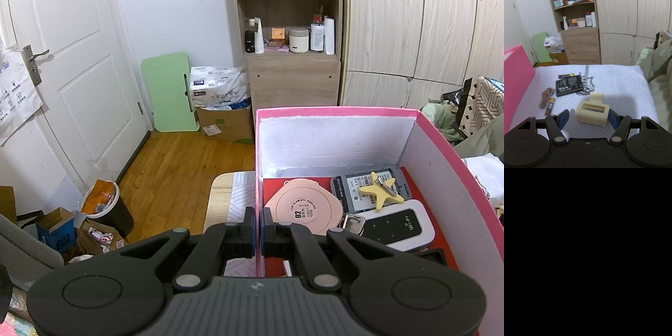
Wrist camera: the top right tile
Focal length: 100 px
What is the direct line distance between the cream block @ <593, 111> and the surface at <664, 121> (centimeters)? Approx. 14.9 cm.
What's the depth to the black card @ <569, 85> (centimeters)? Approx. 22.5 cm.
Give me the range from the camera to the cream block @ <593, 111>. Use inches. Approx. 6.2 in.
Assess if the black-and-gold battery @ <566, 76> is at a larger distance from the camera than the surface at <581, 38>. Nope.
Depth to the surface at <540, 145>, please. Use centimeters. Approx. 4.4 cm.
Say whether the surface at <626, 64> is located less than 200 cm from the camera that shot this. Yep.
